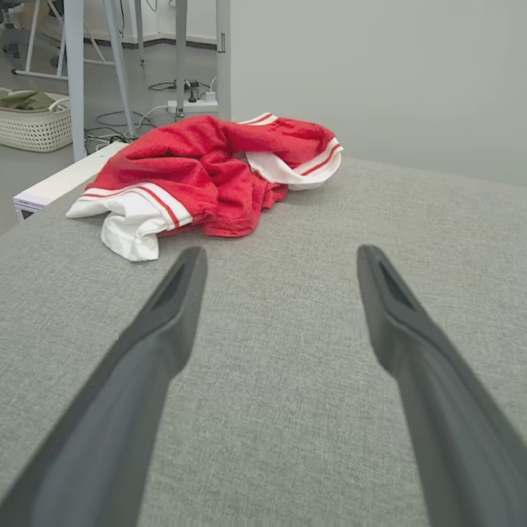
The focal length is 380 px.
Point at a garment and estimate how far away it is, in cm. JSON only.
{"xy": [207, 172], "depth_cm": 33.4}
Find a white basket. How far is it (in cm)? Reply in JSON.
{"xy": [34, 130], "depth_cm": 126.0}
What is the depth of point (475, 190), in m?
0.433
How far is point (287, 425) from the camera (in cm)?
20.5
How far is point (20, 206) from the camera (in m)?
0.760
